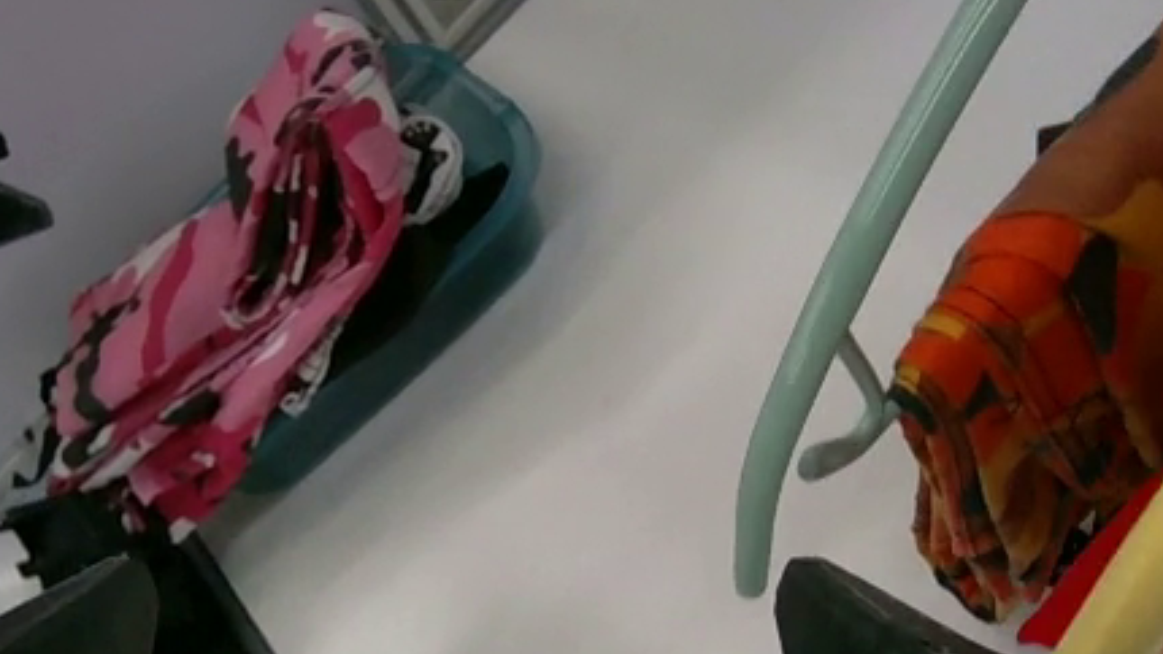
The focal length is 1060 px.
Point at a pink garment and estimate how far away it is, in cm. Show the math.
Location: (193, 341)
Endpoints: (91, 487), (383, 58)
Size in the image = √((383 − 91)² + (487 − 58)²) = 519 px
Actual size ≈ 33.0 cm
Distance from the camera = focal length × actual size ÷ size in the image = 1060 × 33.0 ÷ 519 = 67.4 cm
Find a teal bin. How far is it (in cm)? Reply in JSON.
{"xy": [431, 79], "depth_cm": 81.2}
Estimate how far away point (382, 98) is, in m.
0.605
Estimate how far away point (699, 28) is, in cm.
80.0
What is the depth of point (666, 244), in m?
0.722
